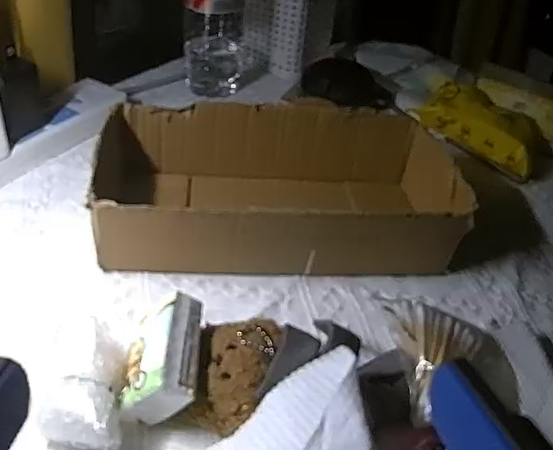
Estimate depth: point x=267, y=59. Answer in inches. 24.2 inches
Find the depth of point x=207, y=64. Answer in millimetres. 522 millimetres
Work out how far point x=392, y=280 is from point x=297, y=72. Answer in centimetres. 34.9 centimetres
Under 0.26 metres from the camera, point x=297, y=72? no
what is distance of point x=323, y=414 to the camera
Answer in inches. 7.6 inches
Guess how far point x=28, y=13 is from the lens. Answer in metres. 0.372 metres
